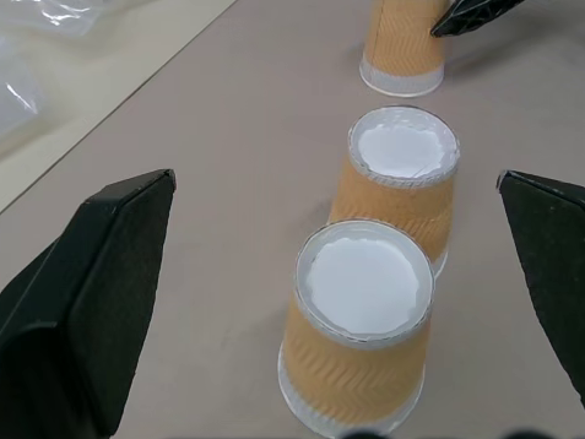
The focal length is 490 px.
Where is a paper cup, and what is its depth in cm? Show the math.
Pixel: (353, 347)
Endpoints: (287, 322), (427, 338)
Span in pixels = sqrt((427 - 287)^2 + (338 - 322)^2) = 141 px
True span: about 5.2 cm
Depth = focal length * true span / span in pixels = 490 * 5.2 / 141 = 18.1 cm
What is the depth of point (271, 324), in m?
0.25
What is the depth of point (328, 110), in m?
0.36
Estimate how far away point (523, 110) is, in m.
0.36
